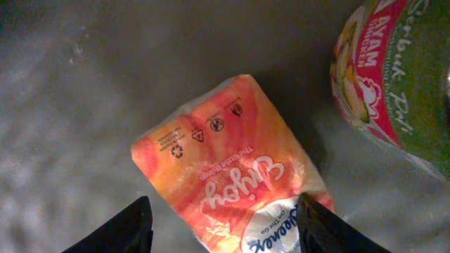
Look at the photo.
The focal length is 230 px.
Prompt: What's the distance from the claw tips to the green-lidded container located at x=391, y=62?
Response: 0.076 metres.

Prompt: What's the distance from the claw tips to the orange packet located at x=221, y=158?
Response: 0.024 metres.

